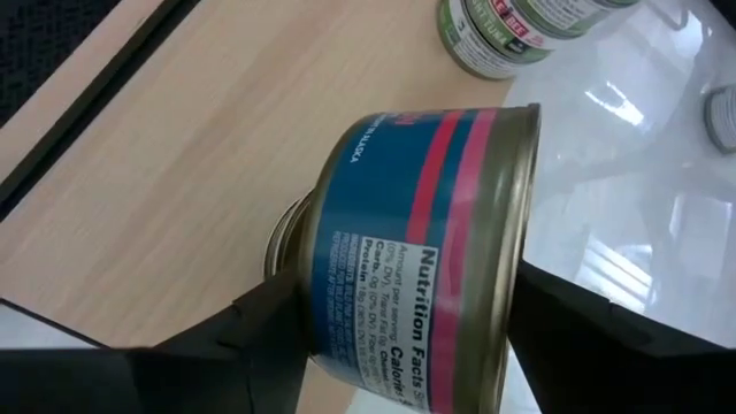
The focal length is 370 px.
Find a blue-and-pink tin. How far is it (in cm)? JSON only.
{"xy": [426, 240], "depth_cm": 7.6}
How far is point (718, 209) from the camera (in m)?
0.459
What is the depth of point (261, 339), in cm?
6.5
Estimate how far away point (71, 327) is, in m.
0.188
